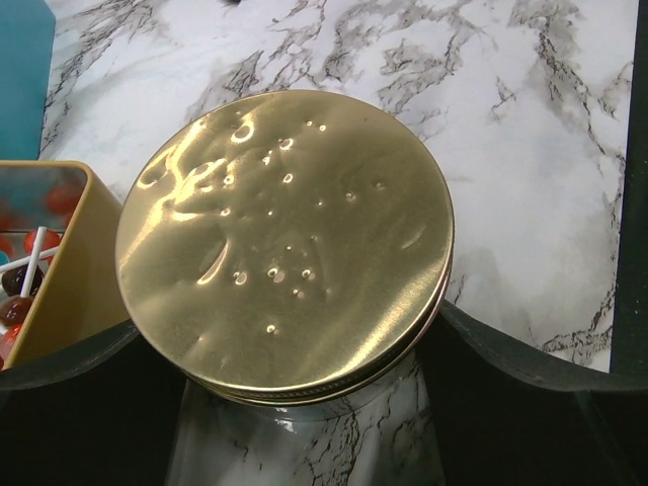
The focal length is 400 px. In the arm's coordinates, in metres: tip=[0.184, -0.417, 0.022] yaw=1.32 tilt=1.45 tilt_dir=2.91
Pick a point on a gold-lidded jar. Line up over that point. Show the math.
Gold-lidded jar: pixel (287, 232)
Going straight down, the gripper lands at: (309, 297)
Offset right in the image ≈ 0.003 m
Offset up in the image ≈ -0.014 m, ignoring height (the point only appears above the landing spot because of the viewpoint)
Image right, in the arm's axes = (cos(yaw), sin(yaw)) = (cos(1.32), sin(1.32)) = (0.248, 0.969)
Image up, in the arm's axes = (-sin(yaw), cos(yaw)) = (-0.969, 0.248)
Move = offset right × image right + offset up × image up = 0.003 × (0.248, 0.969) + (-0.014) × (-0.969, 0.248) = (0.014, -0.001) m
New position = tip + move = (0.184, -0.417) + (0.014, -0.001) = (0.198, -0.418) m
Length of the move = √(0.014² + (-0.001)²) = 0.014 m
Lined up before the move (within 0.02 m)? 0.014 < 0.02, so yes
